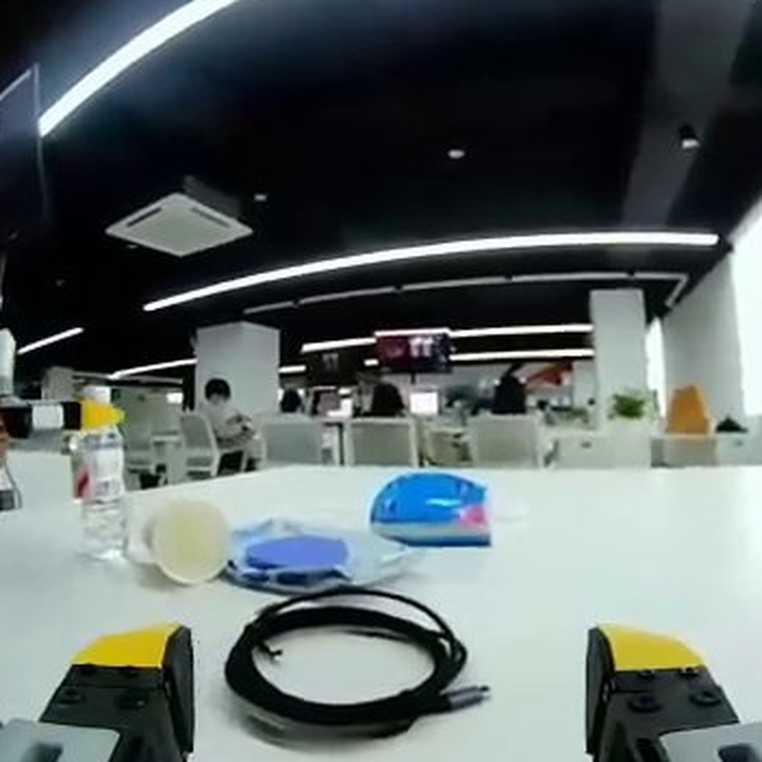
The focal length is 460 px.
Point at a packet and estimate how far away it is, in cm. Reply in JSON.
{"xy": [296, 552], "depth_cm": 40.5}
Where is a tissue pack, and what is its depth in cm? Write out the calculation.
Position in the image: (430, 509)
Edges: (370, 509), (487, 509)
Size in pixels = 487 - 370 = 117 px
True size ≈ 13.5 cm
Distance from the camera = focal length × true size / size in pixels = 460 × 13.5 / 117 = 53.1 cm
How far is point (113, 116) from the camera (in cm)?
206.5
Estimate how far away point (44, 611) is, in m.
0.26
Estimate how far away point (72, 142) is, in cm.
217.2
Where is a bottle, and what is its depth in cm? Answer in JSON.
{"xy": [100, 491], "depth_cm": 37.9}
